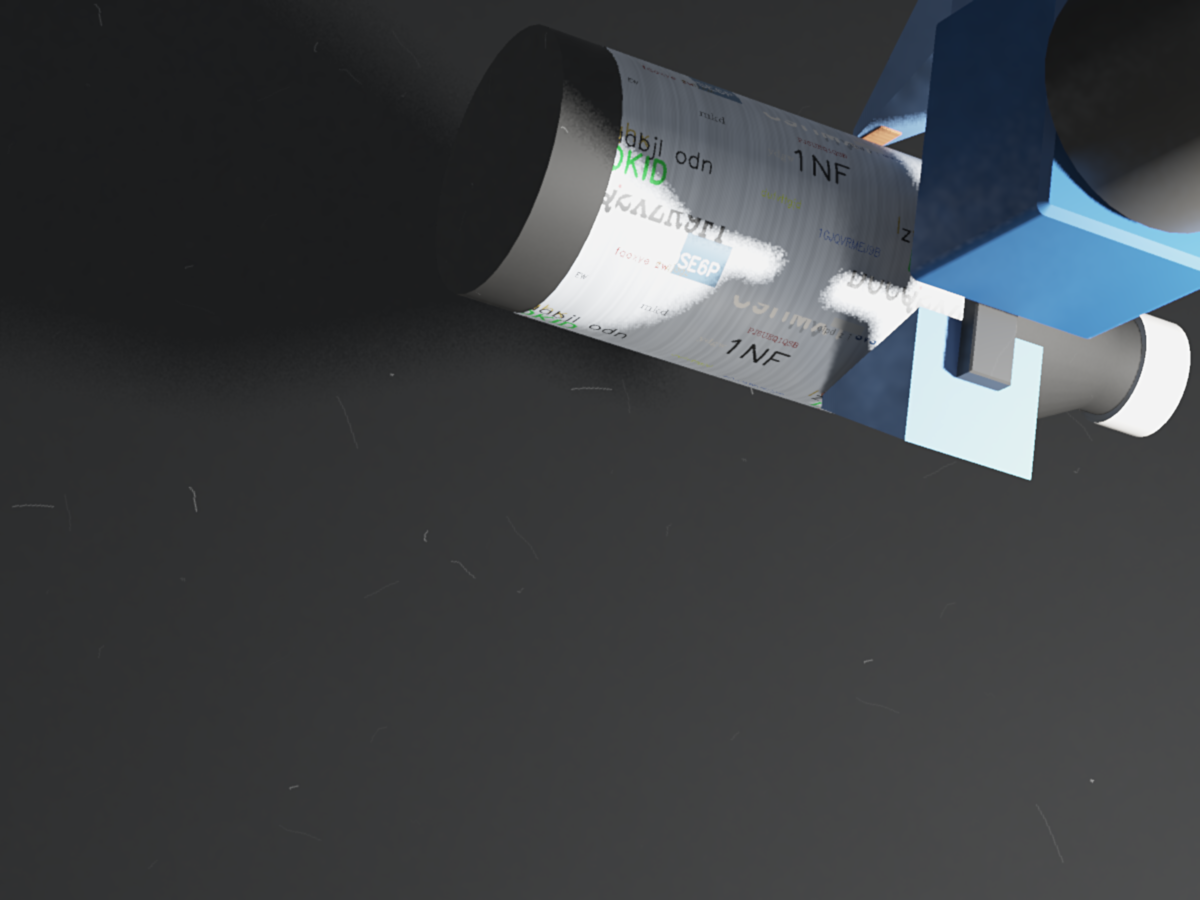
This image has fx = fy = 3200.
Please compute the straight-line distance between the bottle at <723, 234> and pixel <919, 588>. 323 mm.
Please compute the straight-line distance between pixel <261, 6> and pixel <941, 654>. 326 mm.
Please compute the straight-line distance between pixel <801, 759> and pixel <701, 385>. 131 mm.
Please compute the straight-line distance between pixel <382, 124> and pixel <993, 579>. 259 mm.
310 mm: is the bottle at <723, 234> farther than that from the camera? Yes or no? Yes.
